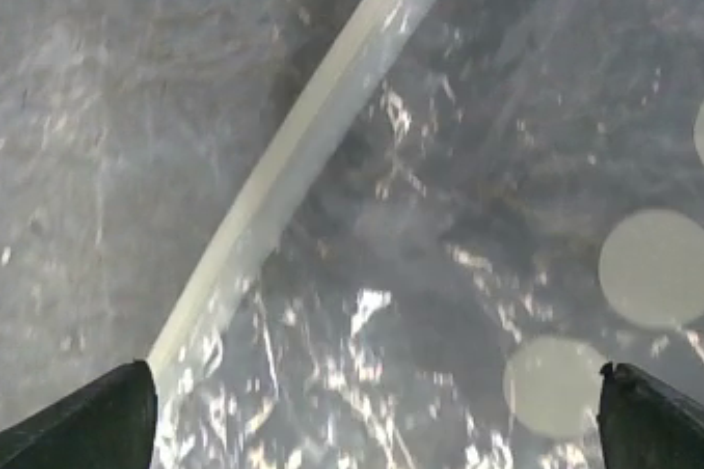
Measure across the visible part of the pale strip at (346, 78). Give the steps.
True size ≈ 1.3 cm
Edges: (321, 62), (370, 94)
Size in the image = √((370 − 321)² + (94 − 62)²) = 59 px
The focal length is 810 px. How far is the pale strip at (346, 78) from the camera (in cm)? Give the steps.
Depth = focal length × true size / size in the image = 810 × 1.3 / 59 = 17.8 cm
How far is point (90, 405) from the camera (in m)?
0.120
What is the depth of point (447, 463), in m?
0.222
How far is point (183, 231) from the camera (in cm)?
19.7
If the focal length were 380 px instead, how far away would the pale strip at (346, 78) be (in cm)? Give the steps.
Depth = focal length × true size / size in the image = 380 × 1.3 / 59 = 8.4 cm
